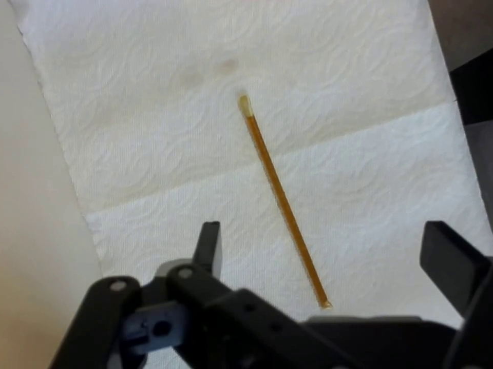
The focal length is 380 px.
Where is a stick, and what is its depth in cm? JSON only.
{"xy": [285, 202], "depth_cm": 26.7}
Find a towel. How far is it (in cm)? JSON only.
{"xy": [152, 154], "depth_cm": 27.9}
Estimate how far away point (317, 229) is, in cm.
26.8
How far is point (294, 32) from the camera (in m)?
0.260
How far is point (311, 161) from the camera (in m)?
0.265
